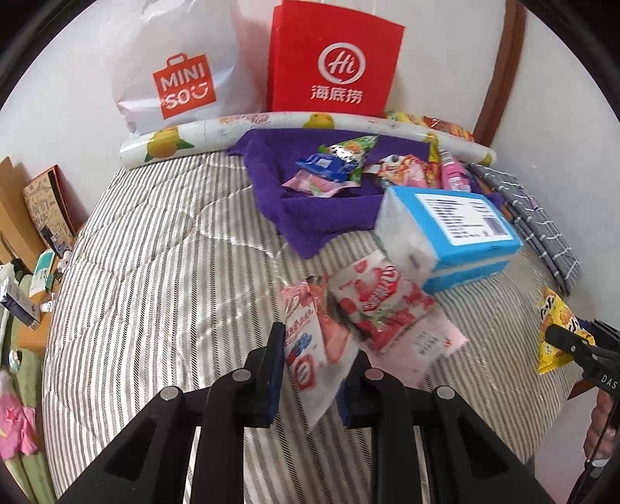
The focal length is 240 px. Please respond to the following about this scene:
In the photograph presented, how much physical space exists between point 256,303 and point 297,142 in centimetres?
26.8

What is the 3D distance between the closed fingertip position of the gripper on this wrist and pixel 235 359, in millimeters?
56

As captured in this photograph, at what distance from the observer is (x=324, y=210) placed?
201mm

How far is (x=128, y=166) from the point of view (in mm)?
277

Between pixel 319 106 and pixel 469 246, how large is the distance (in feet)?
1.171

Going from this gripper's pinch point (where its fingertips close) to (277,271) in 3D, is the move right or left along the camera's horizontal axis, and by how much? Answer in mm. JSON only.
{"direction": "left", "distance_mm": 23}

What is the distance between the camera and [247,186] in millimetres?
273

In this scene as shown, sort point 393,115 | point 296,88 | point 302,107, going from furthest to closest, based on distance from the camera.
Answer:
point 393,115, point 302,107, point 296,88

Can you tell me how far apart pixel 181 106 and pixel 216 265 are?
0.915 ft

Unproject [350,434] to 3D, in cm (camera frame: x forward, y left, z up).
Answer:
(12.2, -2.8, -10.4)

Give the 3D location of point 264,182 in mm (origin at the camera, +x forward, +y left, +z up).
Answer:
(209, 39, 80)

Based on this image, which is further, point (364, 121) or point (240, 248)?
point (364, 121)

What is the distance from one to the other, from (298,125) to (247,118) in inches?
3.17

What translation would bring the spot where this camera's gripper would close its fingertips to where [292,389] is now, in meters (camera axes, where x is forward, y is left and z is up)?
(0.008, 0.008, -0.041)

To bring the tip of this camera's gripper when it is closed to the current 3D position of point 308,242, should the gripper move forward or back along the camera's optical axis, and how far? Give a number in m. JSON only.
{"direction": "forward", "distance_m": 0.075}

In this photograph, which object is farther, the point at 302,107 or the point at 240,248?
the point at 302,107

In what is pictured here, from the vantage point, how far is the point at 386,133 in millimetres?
362

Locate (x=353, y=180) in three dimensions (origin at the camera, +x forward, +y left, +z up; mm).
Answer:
(276, -60, 110)

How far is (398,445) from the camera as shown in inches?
1.76

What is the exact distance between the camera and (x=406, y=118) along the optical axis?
44.0cm

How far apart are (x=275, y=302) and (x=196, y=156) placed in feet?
0.953

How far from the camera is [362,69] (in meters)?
0.301

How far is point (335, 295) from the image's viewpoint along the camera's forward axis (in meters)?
0.176

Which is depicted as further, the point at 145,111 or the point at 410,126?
the point at 410,126

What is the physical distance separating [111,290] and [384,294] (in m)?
0.238

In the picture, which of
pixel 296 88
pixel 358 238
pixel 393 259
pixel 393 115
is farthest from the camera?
pixel 393 115

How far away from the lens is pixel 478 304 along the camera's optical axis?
7.59 inches
